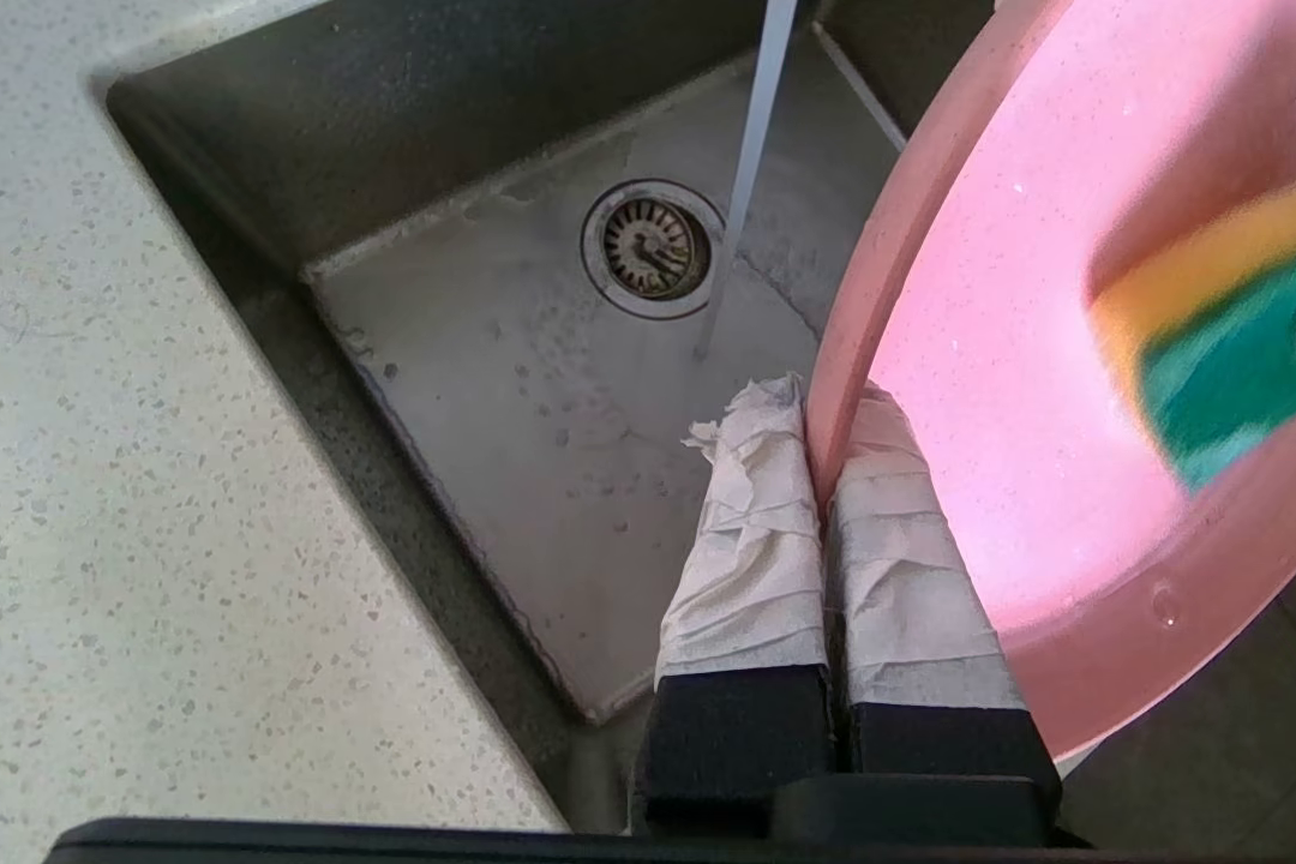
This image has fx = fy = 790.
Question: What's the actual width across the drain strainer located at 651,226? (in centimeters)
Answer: Best guess: 10.0cm.

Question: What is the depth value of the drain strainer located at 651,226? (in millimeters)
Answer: Close to 595mm.

